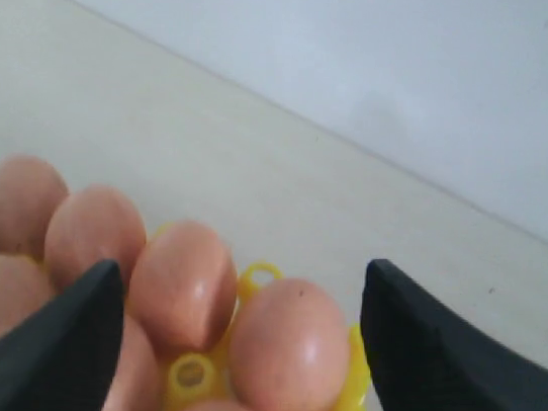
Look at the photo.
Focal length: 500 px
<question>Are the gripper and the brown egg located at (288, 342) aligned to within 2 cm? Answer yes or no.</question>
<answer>no</answer>
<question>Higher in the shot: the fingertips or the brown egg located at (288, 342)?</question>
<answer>the fingertips</answer>
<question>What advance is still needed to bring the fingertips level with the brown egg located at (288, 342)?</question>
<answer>3.2 cm</answer>
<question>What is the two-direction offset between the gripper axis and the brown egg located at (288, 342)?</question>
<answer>right by 1.4 cm and down by 4.2 cm</answer>
